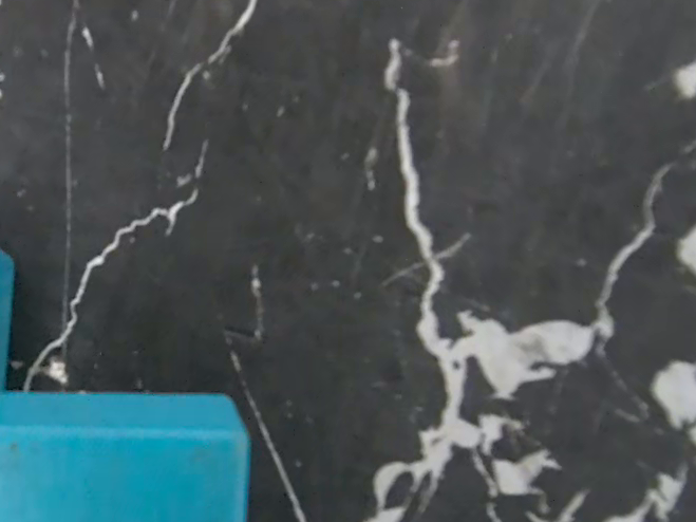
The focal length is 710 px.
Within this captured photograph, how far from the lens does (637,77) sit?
5.13 inches

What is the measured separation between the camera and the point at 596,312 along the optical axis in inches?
4.88

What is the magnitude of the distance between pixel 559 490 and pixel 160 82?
0.084 meters

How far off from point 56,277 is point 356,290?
46 mm

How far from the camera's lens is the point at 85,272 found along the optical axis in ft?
0.345

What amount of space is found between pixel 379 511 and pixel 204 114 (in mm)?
63

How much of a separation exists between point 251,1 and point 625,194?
0.063 metres

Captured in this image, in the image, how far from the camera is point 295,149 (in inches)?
4.56

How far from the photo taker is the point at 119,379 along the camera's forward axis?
10.4 cm

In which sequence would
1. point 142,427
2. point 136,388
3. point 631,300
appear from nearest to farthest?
point 142,427 → point 136,388 → point 631,300

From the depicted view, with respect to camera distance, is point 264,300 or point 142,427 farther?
point 264,300

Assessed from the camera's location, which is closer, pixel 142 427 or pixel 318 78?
pixel 142 427

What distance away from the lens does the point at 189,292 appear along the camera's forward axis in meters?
0.109

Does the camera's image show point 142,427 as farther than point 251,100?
No

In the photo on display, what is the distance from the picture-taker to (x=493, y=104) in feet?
0.408

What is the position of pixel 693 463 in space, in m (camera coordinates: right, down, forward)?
(0.048, 0.029, 0.125)

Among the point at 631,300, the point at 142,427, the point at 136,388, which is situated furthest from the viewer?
the point at 631,300

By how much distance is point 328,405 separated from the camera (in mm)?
112

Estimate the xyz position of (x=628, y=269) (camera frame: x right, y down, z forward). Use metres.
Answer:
(0.039, 0.002, 0.126)

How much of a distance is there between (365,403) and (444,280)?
2.1cm

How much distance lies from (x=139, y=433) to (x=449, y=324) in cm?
6.0

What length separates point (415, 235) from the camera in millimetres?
119

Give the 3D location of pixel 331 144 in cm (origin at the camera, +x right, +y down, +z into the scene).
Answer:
(-0.4, -1.6, 11.7)
